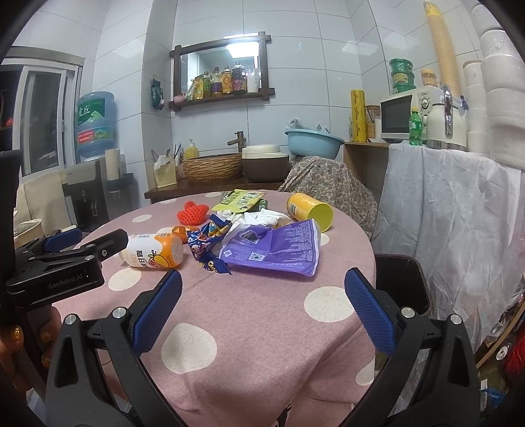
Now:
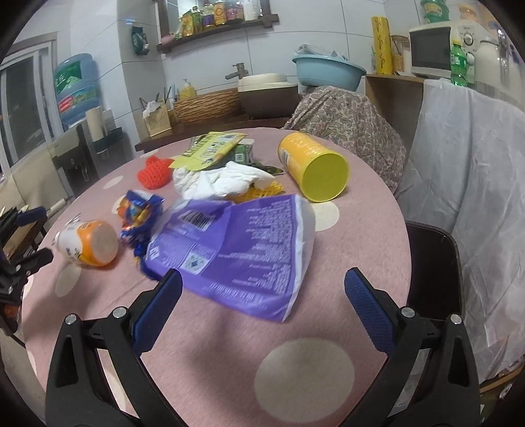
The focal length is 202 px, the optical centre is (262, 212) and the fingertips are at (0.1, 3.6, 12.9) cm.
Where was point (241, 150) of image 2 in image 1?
[263, 203]
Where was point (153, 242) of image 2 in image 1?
[224, 248]
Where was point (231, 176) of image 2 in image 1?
[266, 216]
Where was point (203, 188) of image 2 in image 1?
[251, 221]
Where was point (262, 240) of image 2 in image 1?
[295, 242]
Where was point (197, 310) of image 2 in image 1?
[259, 283]
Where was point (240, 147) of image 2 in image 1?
[262, 201]
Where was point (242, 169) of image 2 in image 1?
[272, 212]
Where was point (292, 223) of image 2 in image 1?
[311, 231]
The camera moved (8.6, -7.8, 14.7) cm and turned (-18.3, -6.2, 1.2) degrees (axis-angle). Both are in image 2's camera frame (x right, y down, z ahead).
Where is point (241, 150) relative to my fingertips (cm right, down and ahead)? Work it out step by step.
In image 1: (263, 203)
Lens distortion: small
With the camera's turn undone = (263, 203) rotated by (18.3, 6.2, -1.2) degrees = (285, 134)
Parallax in x = 285 − 241 = 44 px
Pixels from centre = 285 − 262 = 23 px
Depth = (focal length × move right − pixels from centre × move ahead) ÷ parallax = (202 × 8.6 − 23 × 14.7) ÷ 44 = (1737.2 − 338.1) ÷ 44 = 1399.1 ÷ 44 = 31.8 cm
Right of the camera ≈ -3.4 cm
Down from the camera ≈ -10.1 cm
From the fingertips = (right, down, depth) − fingertips = (-3.4, -10.1, 31.8) − (0.1, 3.6, 12.9) = (-3.5, -13.7, 18.9) cm
Is that point where the fingertips would close? no
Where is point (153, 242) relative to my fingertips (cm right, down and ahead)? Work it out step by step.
In image 1: (224, 248)
Lens distortion: too large to triangulate
Depth by eye ≈ 18.5 cm
Right of the camera ≈ -11.3 cm
Down from the camera ≈ 3.1 cm
From the fingertips = (right, down, depth) − fingertips = (-11.3, 3.1, 18.5) − (0.1, 3.6, 12.9) = (-11.4, -0.5, 5.6) cm
Is that point where the fingertips would close? no
